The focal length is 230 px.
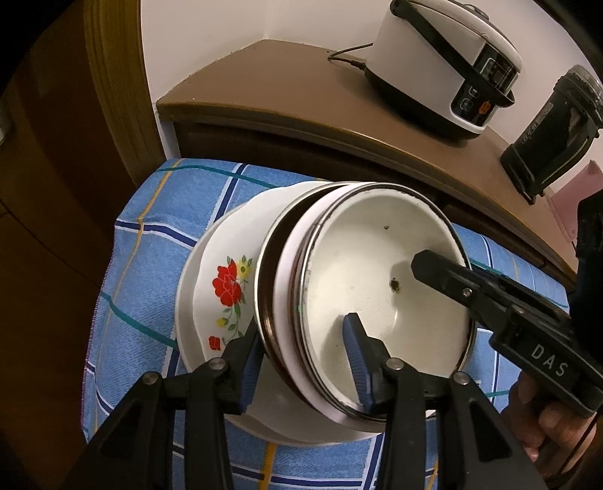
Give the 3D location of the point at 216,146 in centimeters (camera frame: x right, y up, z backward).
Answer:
(-10.5, 13.9, -24.4)

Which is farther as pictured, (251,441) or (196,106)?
(196,106)

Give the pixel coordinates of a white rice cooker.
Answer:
(444, 64)

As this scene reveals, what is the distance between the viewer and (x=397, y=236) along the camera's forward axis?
0.13 metres

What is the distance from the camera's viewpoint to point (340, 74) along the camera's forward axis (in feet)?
0.92

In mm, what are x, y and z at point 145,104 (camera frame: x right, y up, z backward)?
(-161, 159, -155)

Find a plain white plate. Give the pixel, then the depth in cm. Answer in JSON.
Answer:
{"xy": [185, 302], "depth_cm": 13.2}

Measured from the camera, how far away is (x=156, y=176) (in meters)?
0.20

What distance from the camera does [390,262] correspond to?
0.464 feet

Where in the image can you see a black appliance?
(550, 132)

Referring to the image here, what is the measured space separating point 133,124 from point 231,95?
111mm

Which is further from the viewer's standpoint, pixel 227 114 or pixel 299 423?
pixel 227 114

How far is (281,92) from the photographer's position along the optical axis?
217 mm

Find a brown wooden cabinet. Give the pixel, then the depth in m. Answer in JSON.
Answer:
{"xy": [286, 98], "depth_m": 0.211}

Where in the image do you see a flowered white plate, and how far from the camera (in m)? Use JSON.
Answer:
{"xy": [222, 287], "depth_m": 0.132}

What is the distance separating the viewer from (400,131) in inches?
8.89

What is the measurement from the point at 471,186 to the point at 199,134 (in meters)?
0.34

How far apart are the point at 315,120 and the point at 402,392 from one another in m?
0.23

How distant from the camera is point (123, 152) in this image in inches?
6.42

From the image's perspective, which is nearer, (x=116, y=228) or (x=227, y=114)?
(x=116, y=228)

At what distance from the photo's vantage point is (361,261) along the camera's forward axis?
5.35 inches

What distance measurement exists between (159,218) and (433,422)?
29.5 centimetres
